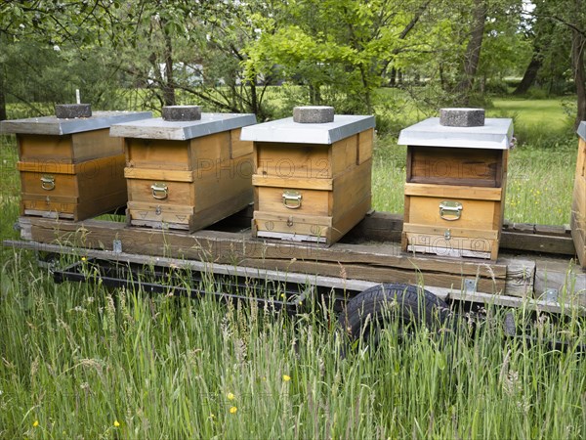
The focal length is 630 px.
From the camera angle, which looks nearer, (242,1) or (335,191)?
(335,191)

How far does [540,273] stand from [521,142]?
12.2 m

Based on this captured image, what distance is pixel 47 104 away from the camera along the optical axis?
1111 cm

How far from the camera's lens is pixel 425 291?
2.74 metres

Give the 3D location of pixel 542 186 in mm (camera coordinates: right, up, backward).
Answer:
(2715, 367, -6859)

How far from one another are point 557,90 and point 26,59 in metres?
22.9

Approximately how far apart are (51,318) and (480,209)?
2.40 metres

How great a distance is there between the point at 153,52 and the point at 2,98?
2.81 m

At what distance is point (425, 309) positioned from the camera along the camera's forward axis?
2.71m

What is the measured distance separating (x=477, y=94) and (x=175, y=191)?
10.7 metres

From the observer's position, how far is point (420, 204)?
9.80 feet

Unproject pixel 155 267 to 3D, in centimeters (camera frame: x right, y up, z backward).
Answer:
(-84, -29, -387)

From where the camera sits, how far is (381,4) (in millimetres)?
10875

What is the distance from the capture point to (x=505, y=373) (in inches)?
78.2

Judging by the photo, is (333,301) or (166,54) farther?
(166,54)

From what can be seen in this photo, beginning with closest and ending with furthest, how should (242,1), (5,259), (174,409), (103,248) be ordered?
1. (174,409)
2. (103,248)
3. (5,259)
4. (242,1)

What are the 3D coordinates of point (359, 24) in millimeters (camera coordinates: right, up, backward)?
(1177, 3429, -11094)

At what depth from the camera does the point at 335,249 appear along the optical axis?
313 cm

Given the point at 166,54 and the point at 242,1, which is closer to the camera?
the point at 242,1

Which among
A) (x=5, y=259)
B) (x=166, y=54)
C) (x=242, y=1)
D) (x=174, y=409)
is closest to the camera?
(x=174, y=409)

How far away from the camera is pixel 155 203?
3.52 m

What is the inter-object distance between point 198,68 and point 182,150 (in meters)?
9.98

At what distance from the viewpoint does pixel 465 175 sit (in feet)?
9.57
